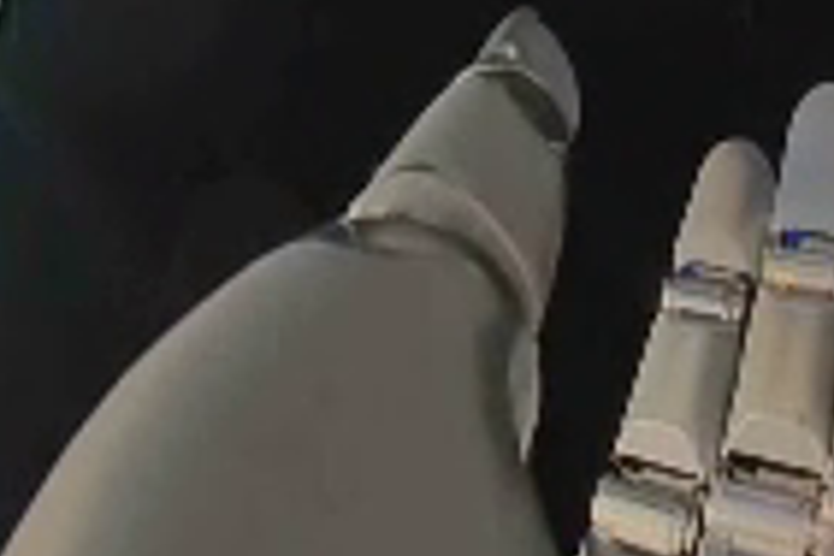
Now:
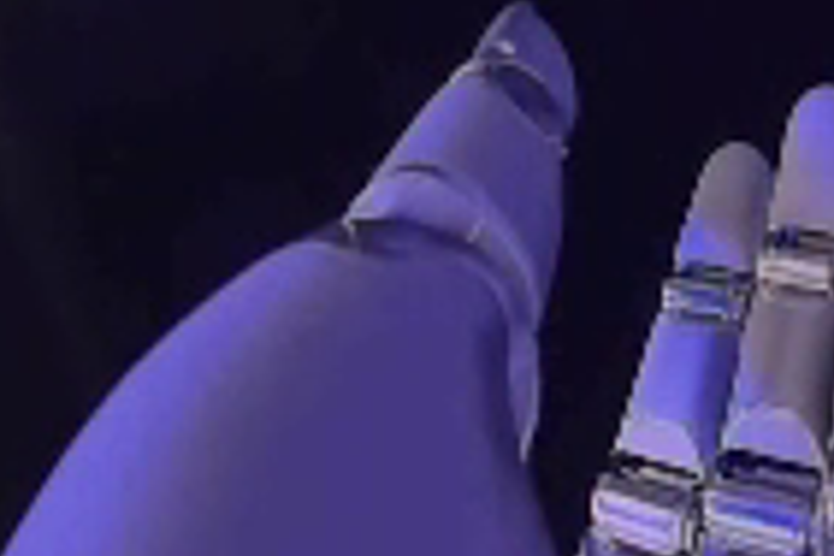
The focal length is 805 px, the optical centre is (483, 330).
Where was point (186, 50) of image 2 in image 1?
[323, 171]
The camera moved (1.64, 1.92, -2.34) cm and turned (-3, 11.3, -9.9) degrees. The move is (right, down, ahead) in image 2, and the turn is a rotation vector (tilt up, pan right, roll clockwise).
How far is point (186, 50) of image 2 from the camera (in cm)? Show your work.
In image 1: (323, 171)
Lens distortion: too large to triangulate
Estimated depth ≈ 74.0 cm
